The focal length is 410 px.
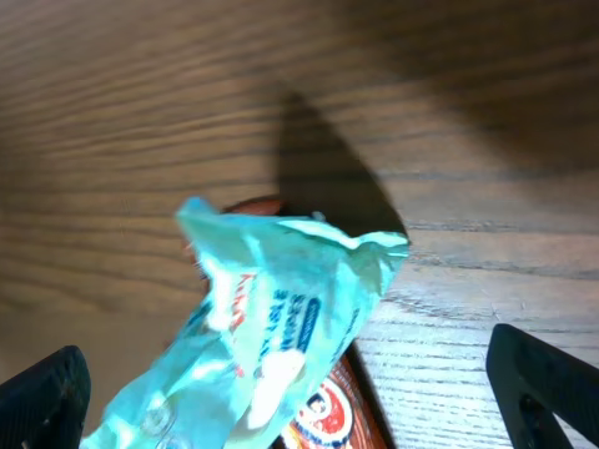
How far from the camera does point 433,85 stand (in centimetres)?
14.1

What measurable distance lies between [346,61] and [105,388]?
0.235 metres

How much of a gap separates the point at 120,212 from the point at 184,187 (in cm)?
4.6

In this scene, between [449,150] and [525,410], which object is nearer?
[525,410]

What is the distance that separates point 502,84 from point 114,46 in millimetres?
167

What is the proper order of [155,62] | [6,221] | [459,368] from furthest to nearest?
[6,221]
[155,62]
[459,368]

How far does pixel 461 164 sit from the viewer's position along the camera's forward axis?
0.143 metres

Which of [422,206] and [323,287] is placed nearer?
[323,287]

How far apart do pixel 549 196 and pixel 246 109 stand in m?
0.115

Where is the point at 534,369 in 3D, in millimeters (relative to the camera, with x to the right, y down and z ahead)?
(45, 28, 81)

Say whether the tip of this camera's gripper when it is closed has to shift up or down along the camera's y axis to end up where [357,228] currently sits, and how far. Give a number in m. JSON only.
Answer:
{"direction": "up", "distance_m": 0.033}

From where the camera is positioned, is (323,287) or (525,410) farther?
(323,287)

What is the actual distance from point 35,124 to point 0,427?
0.682 ft

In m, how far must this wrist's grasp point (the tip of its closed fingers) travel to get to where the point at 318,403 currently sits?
0.081

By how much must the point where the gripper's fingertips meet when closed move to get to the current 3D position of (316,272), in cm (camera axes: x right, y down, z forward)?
(1.1, -1.9, 3.6)

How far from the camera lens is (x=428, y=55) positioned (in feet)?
0.456

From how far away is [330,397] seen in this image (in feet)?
0.539

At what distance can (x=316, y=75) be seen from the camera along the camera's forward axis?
154mm

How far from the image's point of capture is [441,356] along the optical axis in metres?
0.161

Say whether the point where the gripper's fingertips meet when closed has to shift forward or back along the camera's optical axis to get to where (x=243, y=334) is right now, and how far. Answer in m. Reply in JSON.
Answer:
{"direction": "forward", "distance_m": 0.033}

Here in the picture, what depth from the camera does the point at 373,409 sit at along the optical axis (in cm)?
17.7

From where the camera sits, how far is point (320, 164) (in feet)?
0.531

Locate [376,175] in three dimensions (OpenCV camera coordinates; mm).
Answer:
(29, -19, 155)

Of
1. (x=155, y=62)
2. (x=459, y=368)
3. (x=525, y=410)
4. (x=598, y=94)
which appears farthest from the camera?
(x=155, y=62)

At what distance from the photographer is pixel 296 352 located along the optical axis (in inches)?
5.08

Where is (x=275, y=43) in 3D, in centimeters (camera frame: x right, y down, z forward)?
(-1.0, -7.1, 15.8)

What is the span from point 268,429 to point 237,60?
5.58 inches
